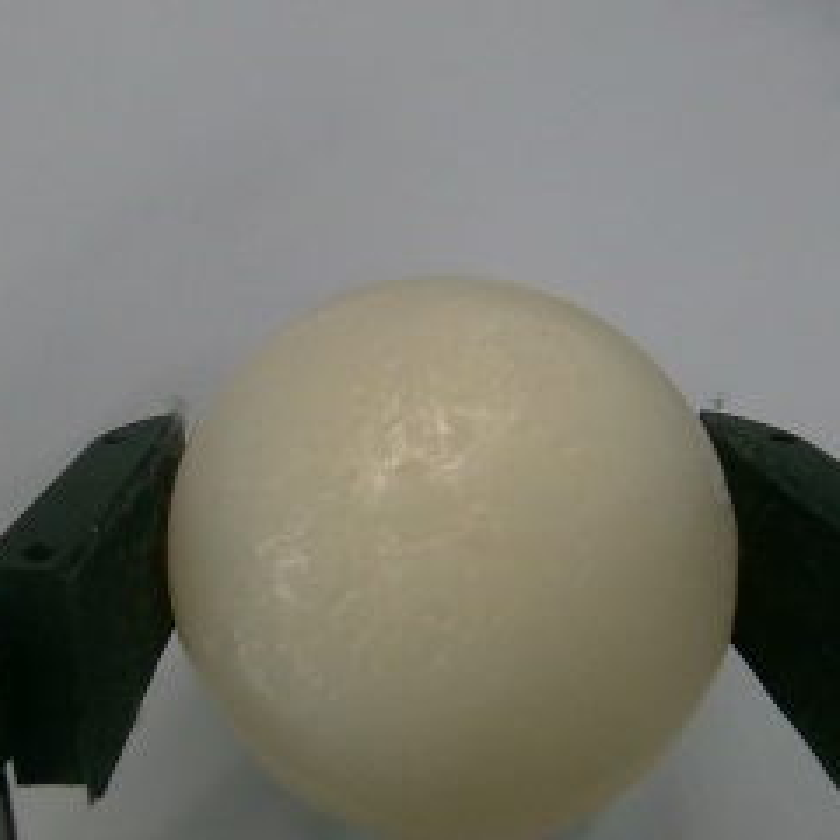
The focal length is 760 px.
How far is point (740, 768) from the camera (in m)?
0.128
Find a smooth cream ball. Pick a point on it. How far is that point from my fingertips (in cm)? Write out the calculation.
Where the fingertips would meet: pixel (425, 470), depth: about 11.4 cm
Smooth cream ball: pixel (456, 526), depth: about 7.3 cm
Forward = object depth - fingertip depth = 7.3 - 11.4 = -4.1 cm
Right of the fingertips: about 0.0 cm
Down from the fingertips: about 0.3 cm
Distance = sqrt(forward^2 + right^2 + down^2) = sqrt((-4.1)^2 + 0.0^2 + 0.3^2) = 4.1 cm
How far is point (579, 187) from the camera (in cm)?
18.0
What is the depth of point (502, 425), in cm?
7.6
